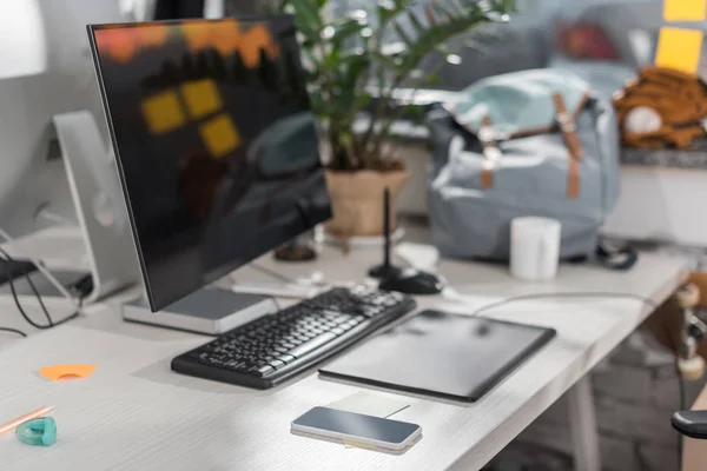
Tell me whether the black keyboard is closer to the camera than the gray backpack. Yes or no?
Answer: Yes.
Tell me whether the smartphone is closer to the camera than the monitor stand located at (x=97, y=205). Yes or no?
Answer: Yes.
Tell me whether the surface at (x=7, y=8) is closer to the camera than the surface at (x=638, y=273). Yes or no?
Answer: Yes.
